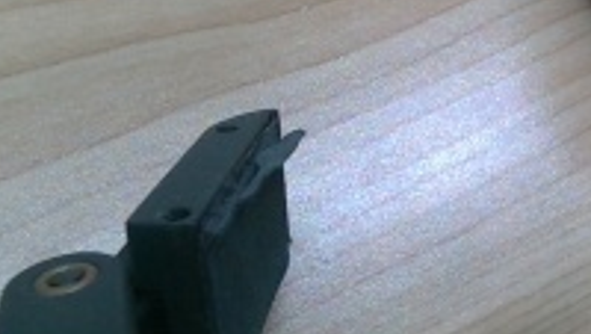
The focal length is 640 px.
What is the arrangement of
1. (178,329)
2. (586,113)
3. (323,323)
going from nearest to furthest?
(178,329)
(323,323)
(586,113)

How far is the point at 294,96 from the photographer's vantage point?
130mm

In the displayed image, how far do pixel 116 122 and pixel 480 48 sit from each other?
0.077 metres

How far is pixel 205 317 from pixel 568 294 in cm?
7.5

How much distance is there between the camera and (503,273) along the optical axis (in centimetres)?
11.7

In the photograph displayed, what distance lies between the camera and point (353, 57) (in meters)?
0.135

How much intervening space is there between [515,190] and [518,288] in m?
0.020

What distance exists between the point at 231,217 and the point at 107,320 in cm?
1.7

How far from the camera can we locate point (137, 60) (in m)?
0.130

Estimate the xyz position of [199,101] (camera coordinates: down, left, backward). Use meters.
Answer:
(-0.012, 0.017, -0.127)

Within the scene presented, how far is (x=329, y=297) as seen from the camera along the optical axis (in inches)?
4.45

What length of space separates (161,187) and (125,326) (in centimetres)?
1.9

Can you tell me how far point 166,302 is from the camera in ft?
0.246

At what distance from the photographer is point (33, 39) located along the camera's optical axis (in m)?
0.129

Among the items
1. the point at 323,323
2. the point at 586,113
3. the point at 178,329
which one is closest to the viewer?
the point at 178,329

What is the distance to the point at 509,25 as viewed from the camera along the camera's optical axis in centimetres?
14.4

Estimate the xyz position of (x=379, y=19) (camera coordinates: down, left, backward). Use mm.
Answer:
(-32, -19, -140)

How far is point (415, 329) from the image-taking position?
112mm

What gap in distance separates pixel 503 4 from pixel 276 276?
8.8 cm

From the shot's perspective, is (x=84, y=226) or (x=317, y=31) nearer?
(x=84, y=226)

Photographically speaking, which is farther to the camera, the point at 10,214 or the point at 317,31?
the point at 317,31

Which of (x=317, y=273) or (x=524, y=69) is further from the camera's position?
(x=524, y=69)

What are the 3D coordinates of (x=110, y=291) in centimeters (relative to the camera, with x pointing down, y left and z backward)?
(1.3, 1.9, -7.3)
